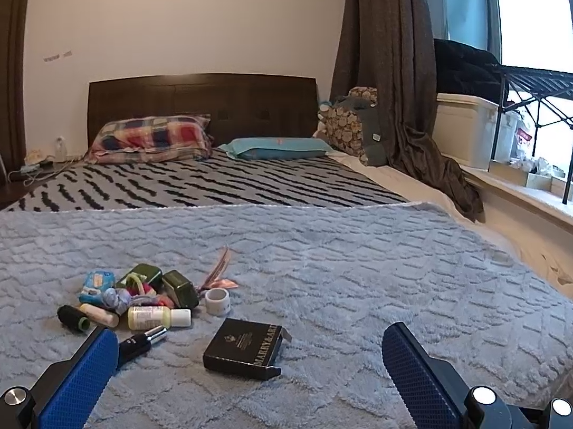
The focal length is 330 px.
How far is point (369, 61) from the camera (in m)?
1.672
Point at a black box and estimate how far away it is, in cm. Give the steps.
Location: (246, 348)
Edge pixels: (209, 342), (278, 354)
Apparent span = √((278 - 209)² + (354 - 342)²) = 70 px
Real span ≈ 7.5 cm
Depth = focal length · real span / apparent span = 330 · 7.5 / 70 = 35.4 cm
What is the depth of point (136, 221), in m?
0.772
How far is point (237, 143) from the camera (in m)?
1.688
